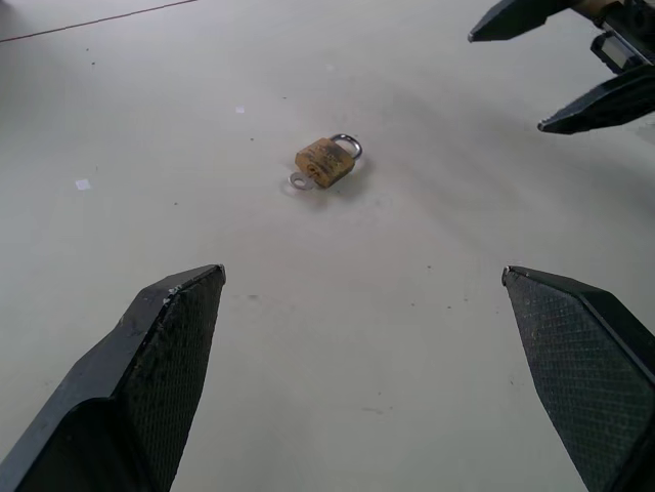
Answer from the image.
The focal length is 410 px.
Is the breadth of the brass padlock smaller than 50 millimeters? Answer: Yes.
